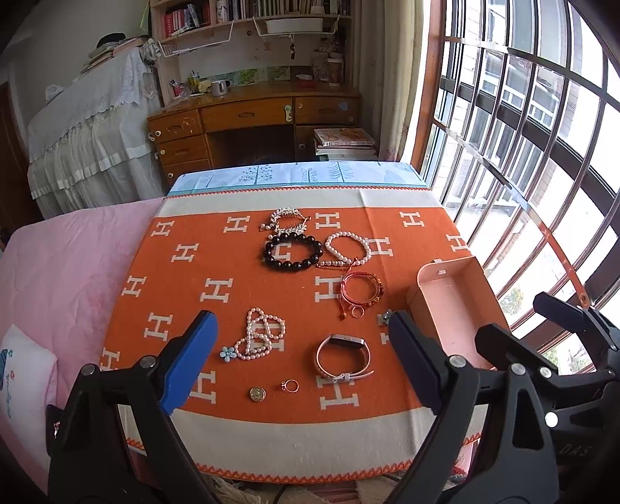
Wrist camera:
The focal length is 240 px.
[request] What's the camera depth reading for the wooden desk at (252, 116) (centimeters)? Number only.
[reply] 111.1
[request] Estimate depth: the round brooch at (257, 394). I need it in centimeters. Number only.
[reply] 24.4
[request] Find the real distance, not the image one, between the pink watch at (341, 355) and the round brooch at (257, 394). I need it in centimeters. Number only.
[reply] 11.9
